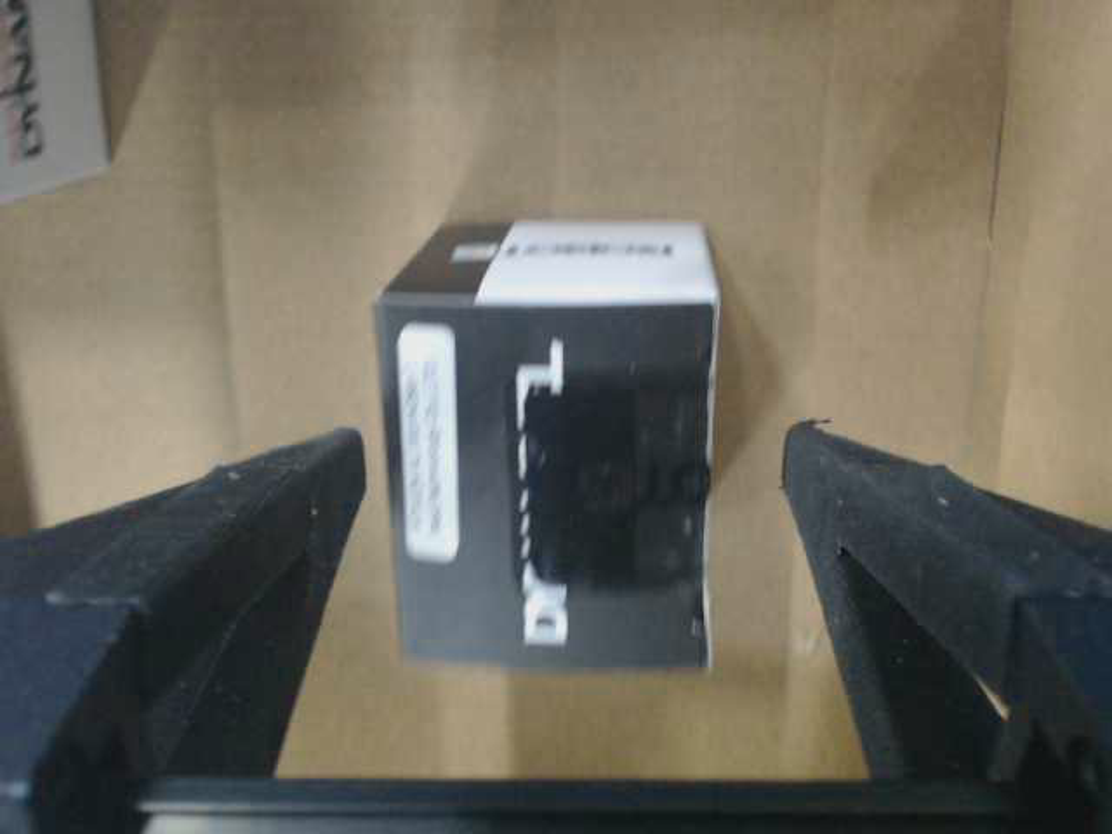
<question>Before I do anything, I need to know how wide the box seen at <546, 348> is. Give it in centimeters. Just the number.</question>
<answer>4.5</answer>
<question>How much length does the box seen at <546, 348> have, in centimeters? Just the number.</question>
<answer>7.5</answer>
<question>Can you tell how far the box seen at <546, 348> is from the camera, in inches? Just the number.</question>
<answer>6.0</answer>
